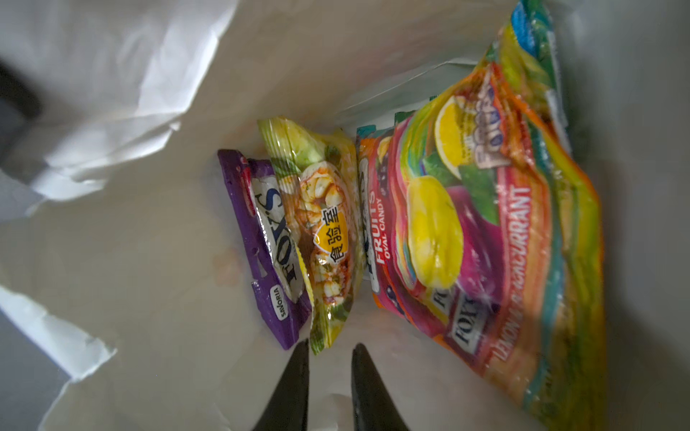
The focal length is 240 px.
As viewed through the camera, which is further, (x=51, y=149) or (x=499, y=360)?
(x=499, y=360)

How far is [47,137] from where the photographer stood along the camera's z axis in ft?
0.20

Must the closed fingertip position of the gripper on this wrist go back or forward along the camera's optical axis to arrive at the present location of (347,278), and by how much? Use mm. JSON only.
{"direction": "forward", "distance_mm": 58}

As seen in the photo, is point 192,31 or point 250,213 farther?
point 250,213

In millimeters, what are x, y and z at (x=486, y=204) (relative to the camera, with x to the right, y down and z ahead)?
(58, -4, 89)

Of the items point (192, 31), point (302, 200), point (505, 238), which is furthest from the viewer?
point (302, 200)

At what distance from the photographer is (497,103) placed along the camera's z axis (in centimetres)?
8.7

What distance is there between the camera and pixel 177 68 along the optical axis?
0.212ft

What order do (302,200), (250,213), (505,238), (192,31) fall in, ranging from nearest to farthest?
1. (192,31)
2. (505,238)
3. (302,200)
4. (250,213)

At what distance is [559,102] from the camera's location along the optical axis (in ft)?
0.27

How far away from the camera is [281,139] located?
0.12 meters

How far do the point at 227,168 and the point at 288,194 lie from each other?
41 mm

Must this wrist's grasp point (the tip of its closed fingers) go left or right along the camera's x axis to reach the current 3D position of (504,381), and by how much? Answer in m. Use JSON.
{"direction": "right", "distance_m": 0.070}

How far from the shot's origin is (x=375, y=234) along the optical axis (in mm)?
158

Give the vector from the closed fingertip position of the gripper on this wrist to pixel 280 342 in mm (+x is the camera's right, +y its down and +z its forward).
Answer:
(-34, 35, 80)

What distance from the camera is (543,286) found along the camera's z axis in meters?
0.08

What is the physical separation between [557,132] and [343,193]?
94 millimetres

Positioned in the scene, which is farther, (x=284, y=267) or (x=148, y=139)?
(x=284, y=267)

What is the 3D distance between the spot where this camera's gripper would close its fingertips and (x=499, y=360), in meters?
0.07

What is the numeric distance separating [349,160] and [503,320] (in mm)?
112

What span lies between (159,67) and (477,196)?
10.8 centimetres

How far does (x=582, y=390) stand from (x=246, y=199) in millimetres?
166

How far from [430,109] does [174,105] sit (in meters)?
0.10

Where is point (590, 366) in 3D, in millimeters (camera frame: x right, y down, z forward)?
(83, 45, 77)

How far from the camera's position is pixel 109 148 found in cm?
7.2

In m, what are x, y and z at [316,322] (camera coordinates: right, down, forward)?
(-0.008, 0.062, 0.149)

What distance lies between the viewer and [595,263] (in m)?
0.07
